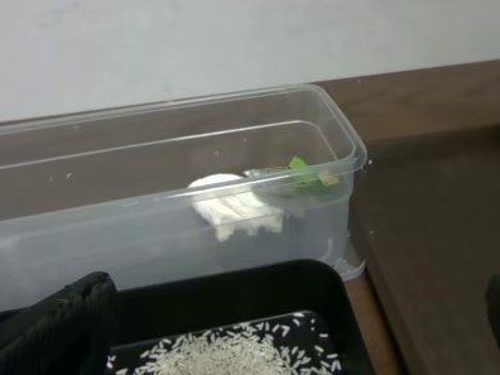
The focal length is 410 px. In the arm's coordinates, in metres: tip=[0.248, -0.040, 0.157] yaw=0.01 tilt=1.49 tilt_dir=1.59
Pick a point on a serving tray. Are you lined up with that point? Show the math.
Serving tray: pixel (488, 211)
Going straight down, the gripper lands: below the picture
Offset right in the picture ≈ 0.158 m
Offset up in the picture ≈ 0.214 m
Picture right, in the arm's axes = (cos(yaw), sin(yaw)) = (cos(0.01), sin(0.01)) = (1.000, 0.010)
Picture up, in the arm's axes = (-sin(yaw), cos(yaw)) = (-0.010, 1.000)
Move = offset right · picture right + offset up · picture up = 0.158 · (1.000, 0.010) + 0.214 · (-0.010, 1.000) = (0.156, 0.216) m
Target = tip + move = (0.248, -0.040) + (0.156, 0.216) = (0.404, 0.176) m
Distance to move = √(0.156² + 0.216²) = 0.266 m
Lined up (within 0.02 m)? 0.266 ≥ 0.02, so no
